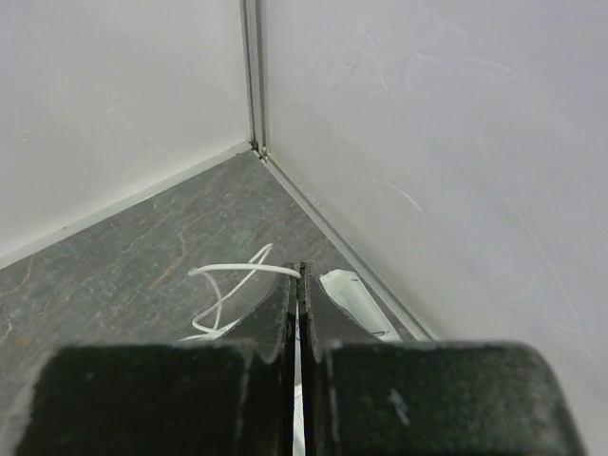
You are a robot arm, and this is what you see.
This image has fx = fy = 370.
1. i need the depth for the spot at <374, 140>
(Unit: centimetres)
Somewhere near 49.7 centimetres.
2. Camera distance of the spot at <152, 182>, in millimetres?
Somewhere near 694 millimetres.
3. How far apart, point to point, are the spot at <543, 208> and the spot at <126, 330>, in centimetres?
approx 55.3 centimetres
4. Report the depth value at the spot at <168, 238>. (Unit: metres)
0.633 metres.
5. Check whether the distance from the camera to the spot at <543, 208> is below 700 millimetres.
Yes
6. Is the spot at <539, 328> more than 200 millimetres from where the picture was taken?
Yes
